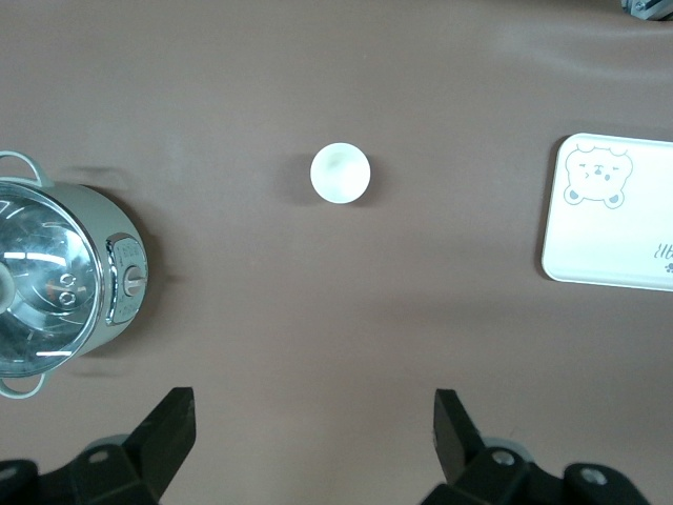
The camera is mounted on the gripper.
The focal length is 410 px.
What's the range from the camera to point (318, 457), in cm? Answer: Depth: 65.9 centimetres.
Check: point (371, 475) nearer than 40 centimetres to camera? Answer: No.
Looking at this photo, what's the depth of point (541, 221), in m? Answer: Approximately 0.617 metres.
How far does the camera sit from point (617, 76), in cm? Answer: Around 59.3 centimetres.
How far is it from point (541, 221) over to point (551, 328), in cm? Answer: About 17.0 centimetres, straight-line.
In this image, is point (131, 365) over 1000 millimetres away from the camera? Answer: No.
